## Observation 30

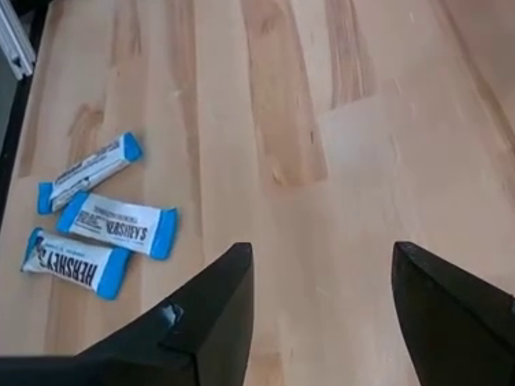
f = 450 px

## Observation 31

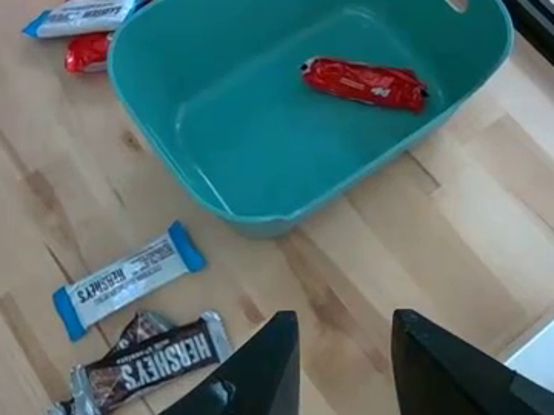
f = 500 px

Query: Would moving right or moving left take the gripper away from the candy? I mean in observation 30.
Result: Right
